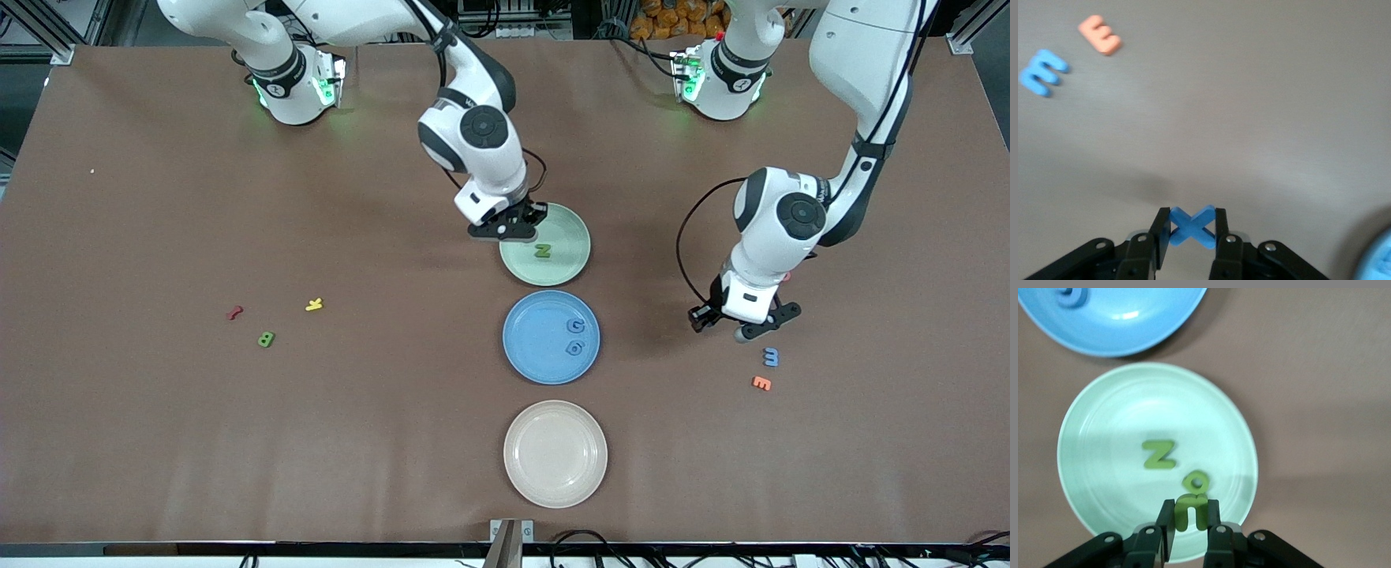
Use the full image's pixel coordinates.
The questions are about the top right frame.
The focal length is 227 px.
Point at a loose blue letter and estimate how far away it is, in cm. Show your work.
Location: (1042, 71)
Opposite edges: (1030, 89), (1057, 55)
Apparent size = sqrt((1057 - 1030)^2 + (89 - 55)^2) = 43 px
Physical size: about 3.7 cm
Distance = focal length * physical size / apparent size = 227 * 3.7 / 43 = 19.5 cm
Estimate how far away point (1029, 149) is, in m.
0.201
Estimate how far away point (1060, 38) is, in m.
0.204
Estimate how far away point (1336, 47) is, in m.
0.242
